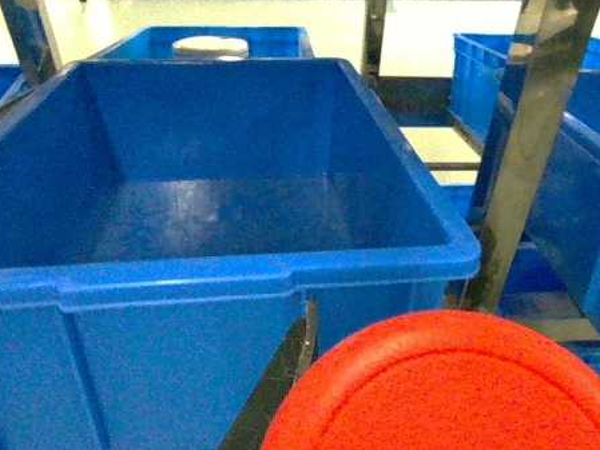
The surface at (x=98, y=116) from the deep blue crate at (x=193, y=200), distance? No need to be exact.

about 161 millimeters

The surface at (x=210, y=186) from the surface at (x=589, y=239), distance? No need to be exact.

about 482 millimeters

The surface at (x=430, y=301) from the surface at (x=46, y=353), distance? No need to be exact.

about 224 millimeters

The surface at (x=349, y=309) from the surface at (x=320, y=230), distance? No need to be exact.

about 346 millimeters

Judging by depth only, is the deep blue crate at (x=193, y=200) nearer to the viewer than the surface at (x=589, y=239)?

nope

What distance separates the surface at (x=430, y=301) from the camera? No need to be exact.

about 327 millimeters

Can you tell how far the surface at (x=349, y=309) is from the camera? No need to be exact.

about 320 millimeters

